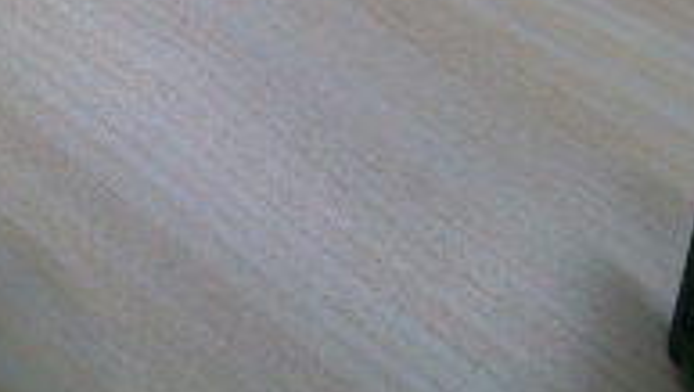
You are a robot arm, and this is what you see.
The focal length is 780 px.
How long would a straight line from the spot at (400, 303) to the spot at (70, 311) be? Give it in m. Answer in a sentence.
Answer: The distance separating the spot at (400, 303) and the spot at (70, 311) is roughly 0.042 metres.
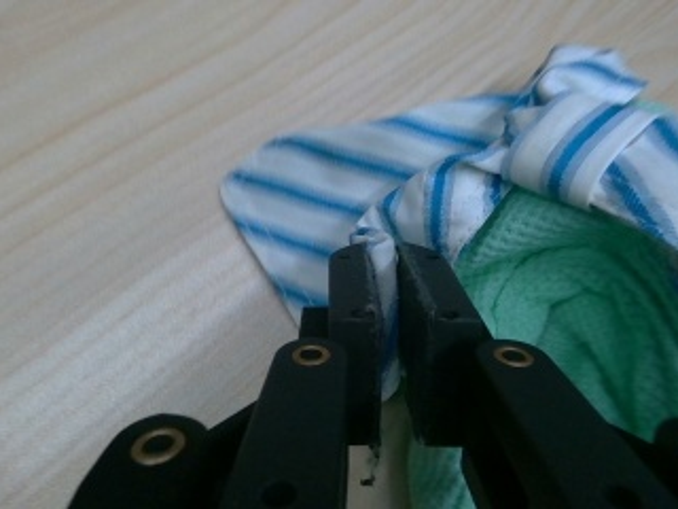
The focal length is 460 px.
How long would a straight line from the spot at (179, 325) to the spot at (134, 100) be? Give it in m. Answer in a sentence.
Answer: The distance separating the spot at (179, 325) and the spot at (134, 100) is roughly 0.077 metres.
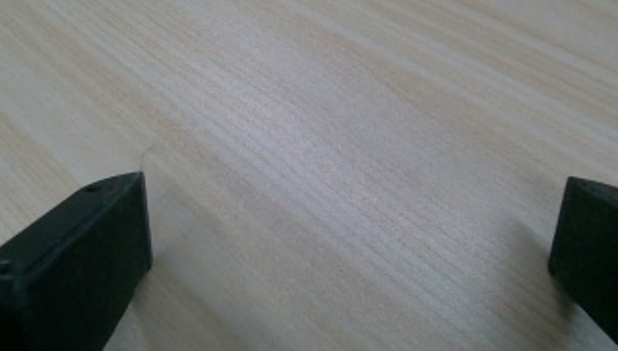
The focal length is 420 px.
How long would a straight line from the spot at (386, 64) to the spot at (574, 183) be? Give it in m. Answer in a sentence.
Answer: The distance separating the spot at (386, 64) and the spot at (574, 183) is roughly 0.062 metres.
